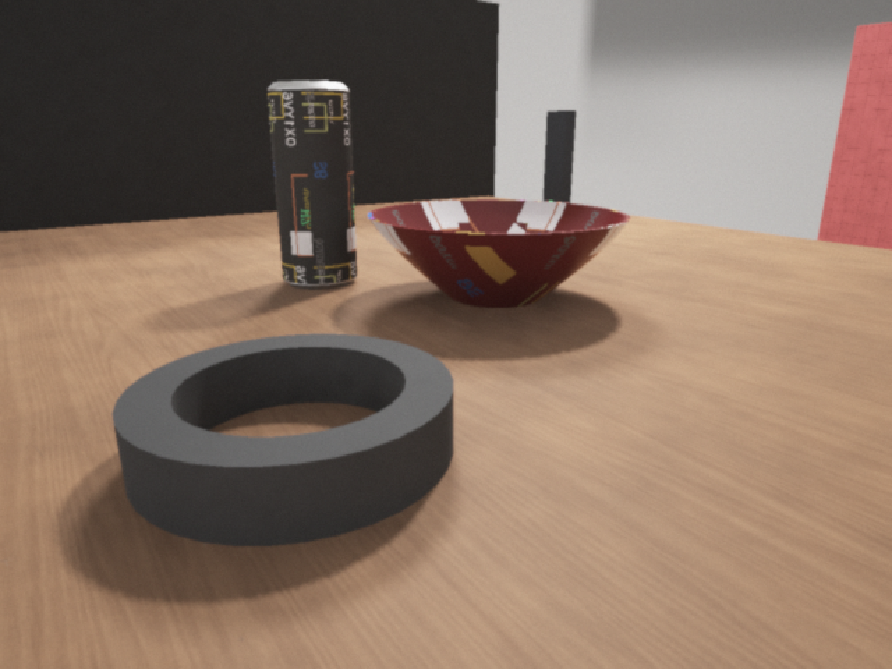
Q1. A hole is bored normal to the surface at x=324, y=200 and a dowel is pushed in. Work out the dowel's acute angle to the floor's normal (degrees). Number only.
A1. 90

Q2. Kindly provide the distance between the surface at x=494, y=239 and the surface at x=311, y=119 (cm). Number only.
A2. 15.6

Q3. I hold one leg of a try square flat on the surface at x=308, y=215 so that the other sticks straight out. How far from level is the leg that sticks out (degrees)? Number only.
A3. 0

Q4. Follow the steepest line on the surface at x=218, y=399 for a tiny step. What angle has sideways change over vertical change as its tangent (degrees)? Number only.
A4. 0

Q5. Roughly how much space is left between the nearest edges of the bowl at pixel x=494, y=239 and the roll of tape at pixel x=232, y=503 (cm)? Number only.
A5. 9.4

